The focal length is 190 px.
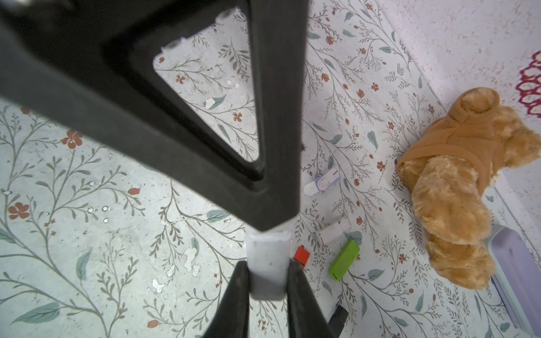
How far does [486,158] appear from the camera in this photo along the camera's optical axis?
0.258 metres

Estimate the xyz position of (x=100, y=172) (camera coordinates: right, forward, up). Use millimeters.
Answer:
(-185, 208, -7)

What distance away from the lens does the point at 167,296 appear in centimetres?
20.6

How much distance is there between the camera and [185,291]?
212 millimetres

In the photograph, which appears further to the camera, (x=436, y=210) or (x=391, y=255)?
(x=391, y=255)

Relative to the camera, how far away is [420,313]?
0.977ft

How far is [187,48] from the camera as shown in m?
0.262

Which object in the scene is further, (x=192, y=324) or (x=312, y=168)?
(x=312, y=168)

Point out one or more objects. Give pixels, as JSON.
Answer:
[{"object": "cover", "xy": [266, 248]}]

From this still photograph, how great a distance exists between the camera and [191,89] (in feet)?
0.832

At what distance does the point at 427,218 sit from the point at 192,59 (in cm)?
35.3

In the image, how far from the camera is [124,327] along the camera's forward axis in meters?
0.192

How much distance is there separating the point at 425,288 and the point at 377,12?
0.497m

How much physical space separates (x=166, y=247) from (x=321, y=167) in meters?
0.229

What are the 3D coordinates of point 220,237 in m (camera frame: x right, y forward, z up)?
(-0.059, 0.232, -0.082)

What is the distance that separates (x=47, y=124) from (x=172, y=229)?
16.8 cm

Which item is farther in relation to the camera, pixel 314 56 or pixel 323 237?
pixel 314 56

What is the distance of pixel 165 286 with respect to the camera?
208 mm
